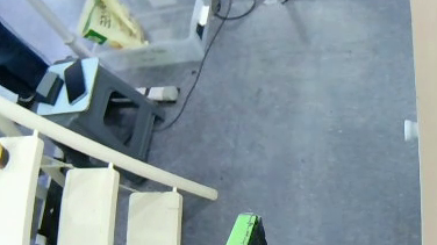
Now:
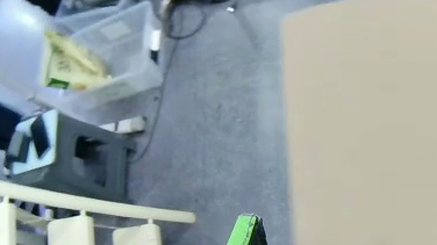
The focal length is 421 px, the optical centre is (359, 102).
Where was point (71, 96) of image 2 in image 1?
[105, 53]
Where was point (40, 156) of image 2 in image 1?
[71, 101]
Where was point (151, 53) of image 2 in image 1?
[197, 27]
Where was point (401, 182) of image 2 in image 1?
out of view
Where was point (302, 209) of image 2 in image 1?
[428, 162]
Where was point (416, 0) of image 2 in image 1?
out of view
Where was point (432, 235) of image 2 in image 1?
out of view
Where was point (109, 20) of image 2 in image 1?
out of view
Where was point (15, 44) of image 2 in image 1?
out of view
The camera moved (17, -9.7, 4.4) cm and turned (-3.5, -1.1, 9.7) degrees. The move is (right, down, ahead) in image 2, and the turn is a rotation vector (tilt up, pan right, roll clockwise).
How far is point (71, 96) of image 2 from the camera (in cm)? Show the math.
In image 1: (105, 53)
Lens distortion: too large to triangulate
Depth by eye ≈ 159.7 cm
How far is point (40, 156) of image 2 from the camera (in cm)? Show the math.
In image 1: (71, 101)
Lens distortion: too large to triangulate
Depth by eye ≈ 110.7 cm
